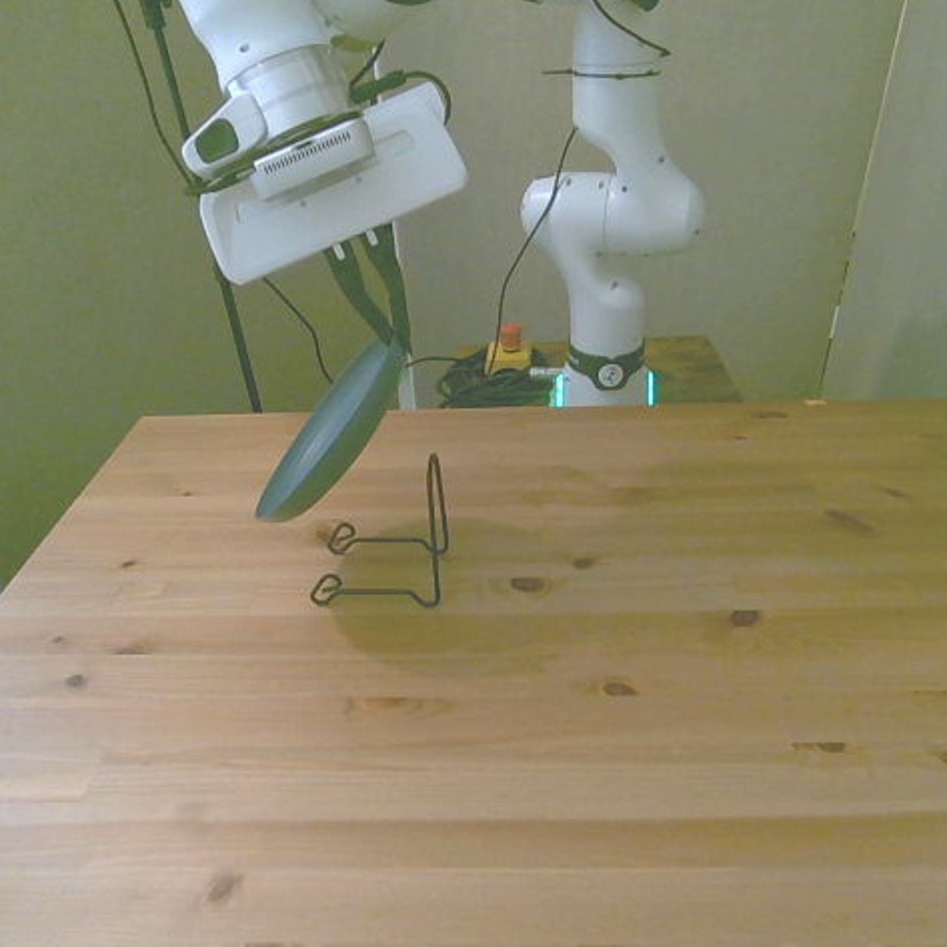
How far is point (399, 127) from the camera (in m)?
0.572
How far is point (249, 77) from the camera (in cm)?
53.2
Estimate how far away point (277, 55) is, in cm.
53.5
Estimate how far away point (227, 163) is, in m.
0.557
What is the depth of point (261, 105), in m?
0.537
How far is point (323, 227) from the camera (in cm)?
58.4
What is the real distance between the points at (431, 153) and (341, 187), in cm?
7.1
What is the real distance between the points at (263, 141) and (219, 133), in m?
0.031
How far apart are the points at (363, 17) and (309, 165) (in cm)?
11.4
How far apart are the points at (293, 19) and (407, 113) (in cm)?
9.5
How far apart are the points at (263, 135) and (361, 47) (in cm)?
13.2
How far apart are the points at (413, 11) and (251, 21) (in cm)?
12.0
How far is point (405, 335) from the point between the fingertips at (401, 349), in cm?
1.7
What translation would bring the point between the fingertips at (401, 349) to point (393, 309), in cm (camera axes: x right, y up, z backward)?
-0.4, 2.8, 2.0
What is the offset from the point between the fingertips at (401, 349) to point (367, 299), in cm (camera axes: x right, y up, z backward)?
-2.4, 3.5, 2.4
